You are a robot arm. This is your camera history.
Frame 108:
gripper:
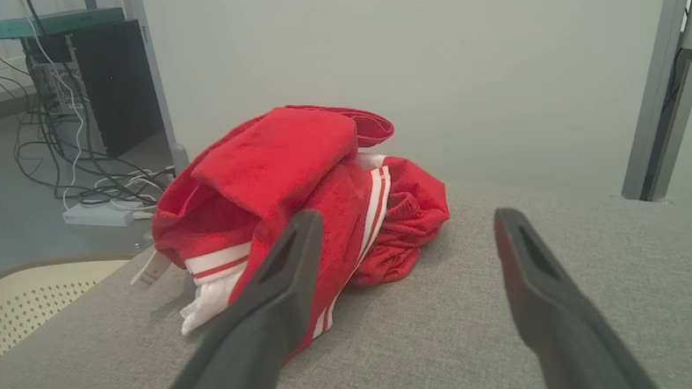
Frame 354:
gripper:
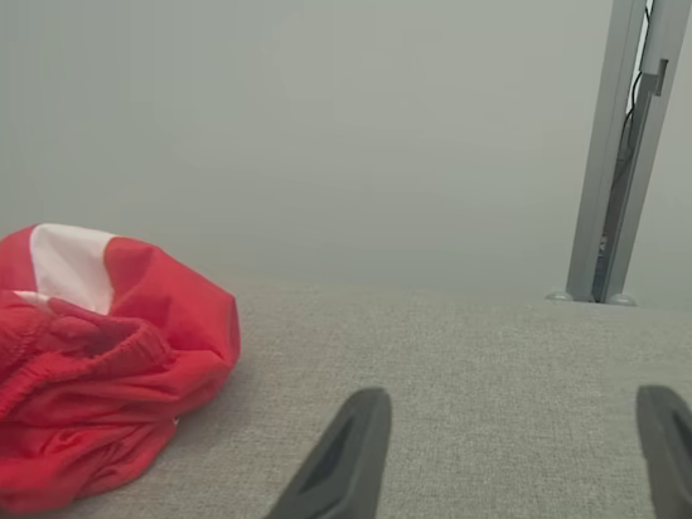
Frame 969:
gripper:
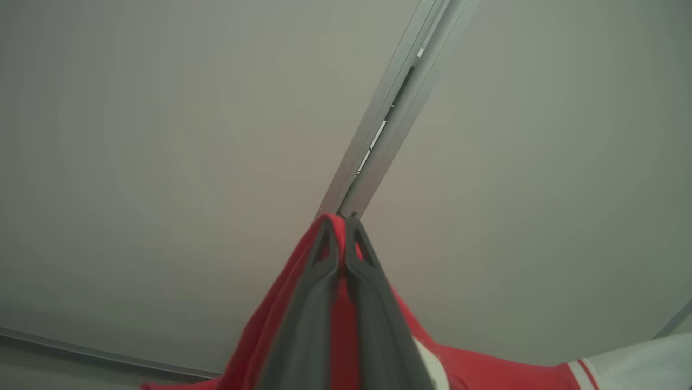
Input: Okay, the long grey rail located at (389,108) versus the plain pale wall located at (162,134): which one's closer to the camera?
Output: plain pale wall
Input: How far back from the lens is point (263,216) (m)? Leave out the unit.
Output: 0.389
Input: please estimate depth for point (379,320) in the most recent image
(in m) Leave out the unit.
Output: 0.065
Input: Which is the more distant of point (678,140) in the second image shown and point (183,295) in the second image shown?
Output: point (678,140) in the second image shown
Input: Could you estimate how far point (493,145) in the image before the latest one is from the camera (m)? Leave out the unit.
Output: 0.635
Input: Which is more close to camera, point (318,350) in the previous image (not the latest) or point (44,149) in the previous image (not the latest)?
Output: point (318,350) in the previous image (not the latest)
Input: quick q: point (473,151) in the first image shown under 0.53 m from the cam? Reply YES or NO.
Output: NO
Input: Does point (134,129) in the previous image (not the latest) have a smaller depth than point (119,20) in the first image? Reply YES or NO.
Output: YES
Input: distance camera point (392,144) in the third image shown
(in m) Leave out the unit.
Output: 0.394
